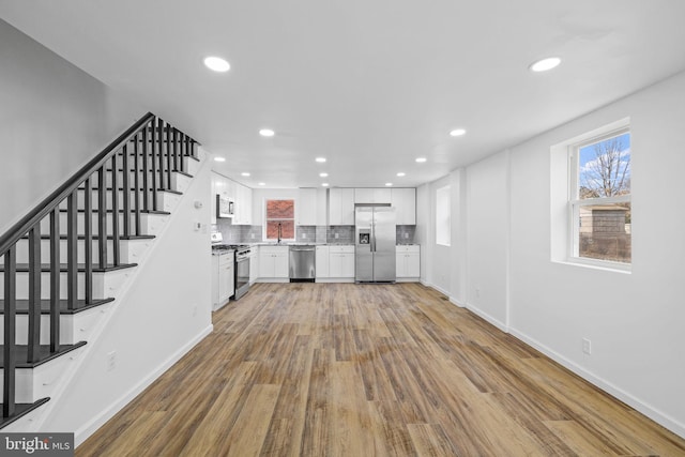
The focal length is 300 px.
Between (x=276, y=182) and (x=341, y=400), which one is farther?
(x=276, y=182)

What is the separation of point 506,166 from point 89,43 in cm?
414

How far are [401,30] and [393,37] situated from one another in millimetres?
68

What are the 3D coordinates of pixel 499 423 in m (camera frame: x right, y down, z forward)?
(1.07, 1.33, 2.03)

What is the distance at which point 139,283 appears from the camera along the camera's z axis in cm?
238

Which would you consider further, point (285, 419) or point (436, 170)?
point (436, 170)

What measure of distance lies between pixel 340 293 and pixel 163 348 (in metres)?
3.76

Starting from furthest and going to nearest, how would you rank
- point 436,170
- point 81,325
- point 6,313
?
1. point 436,170
2. point 81,325
3. point 6,313

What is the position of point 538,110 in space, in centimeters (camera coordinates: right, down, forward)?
(170, -102, 258)

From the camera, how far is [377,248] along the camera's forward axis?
717 centimetres

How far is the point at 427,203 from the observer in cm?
687

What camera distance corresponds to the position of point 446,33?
5.12 ft

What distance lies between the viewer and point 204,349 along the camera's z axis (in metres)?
3.29

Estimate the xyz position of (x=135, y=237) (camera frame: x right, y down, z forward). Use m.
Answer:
(-1.64, 0.07, 2.36)

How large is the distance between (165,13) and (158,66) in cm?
58

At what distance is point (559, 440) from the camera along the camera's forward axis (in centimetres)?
187

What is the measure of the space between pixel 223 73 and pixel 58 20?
792 millimetres

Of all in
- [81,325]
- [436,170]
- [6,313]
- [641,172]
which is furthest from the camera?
[436,170]

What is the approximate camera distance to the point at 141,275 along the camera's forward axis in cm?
241

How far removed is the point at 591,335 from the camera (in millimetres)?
2580

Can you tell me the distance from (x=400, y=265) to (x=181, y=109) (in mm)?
5867

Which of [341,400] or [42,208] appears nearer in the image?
[42,208]

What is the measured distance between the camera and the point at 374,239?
7176 mm
